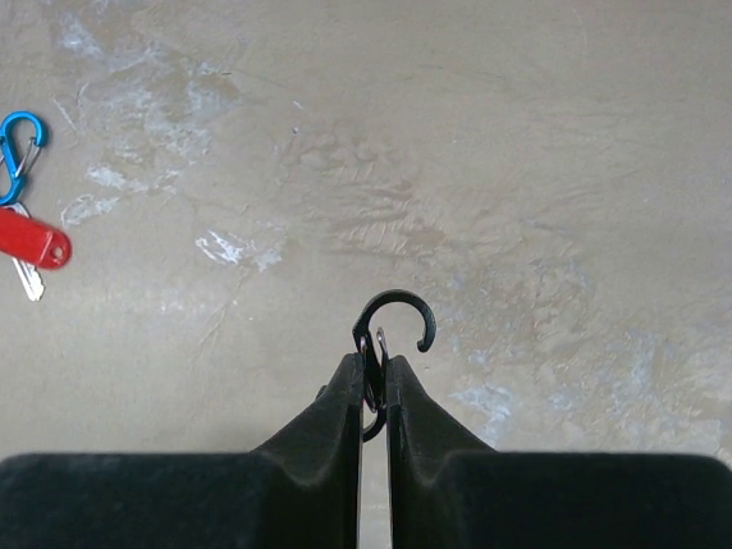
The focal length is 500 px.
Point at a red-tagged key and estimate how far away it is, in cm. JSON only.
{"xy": [10, 233], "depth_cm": 26.0}
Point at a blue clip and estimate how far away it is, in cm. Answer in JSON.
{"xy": [17, 165], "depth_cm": 25.9}
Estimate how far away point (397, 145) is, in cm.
25.7
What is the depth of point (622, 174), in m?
0.255
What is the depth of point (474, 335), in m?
0.260
